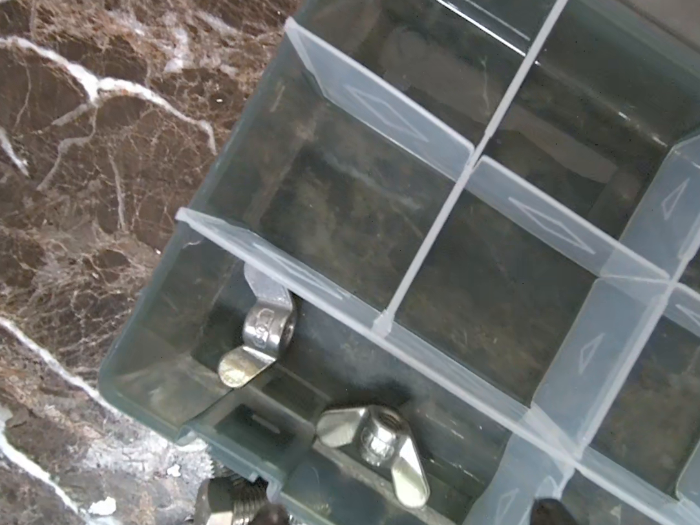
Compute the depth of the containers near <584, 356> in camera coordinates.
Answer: Around 15cm.
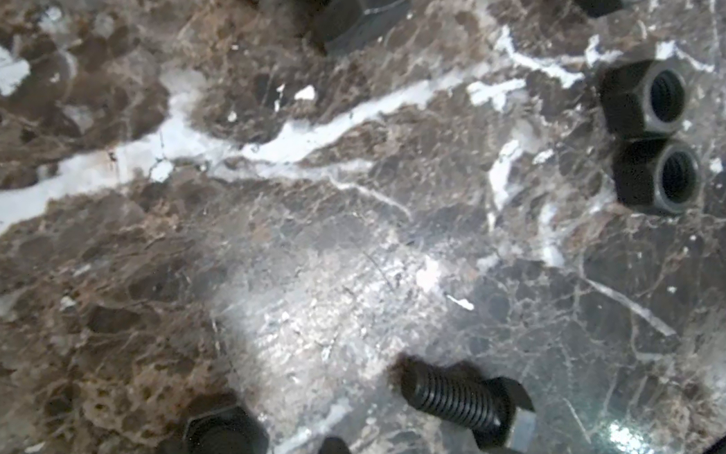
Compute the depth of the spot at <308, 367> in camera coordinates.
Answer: Around 13cm.
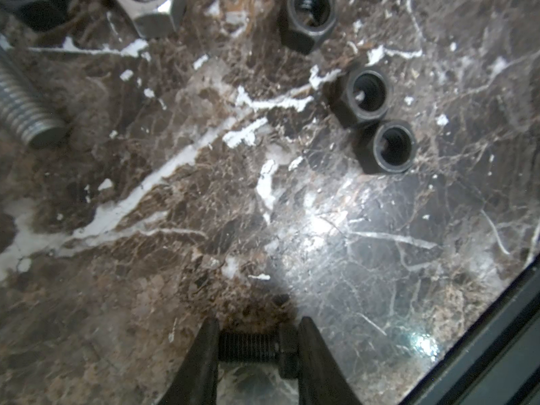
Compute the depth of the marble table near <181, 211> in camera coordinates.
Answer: Around 9cm.
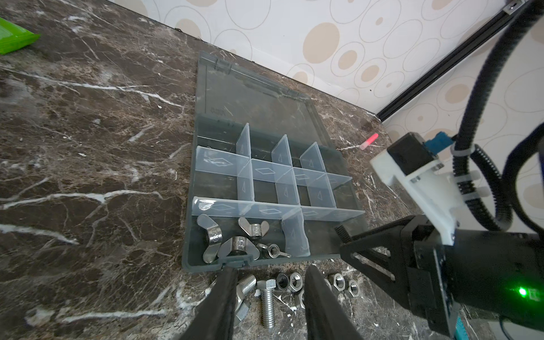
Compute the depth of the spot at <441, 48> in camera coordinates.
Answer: Around 61cm.
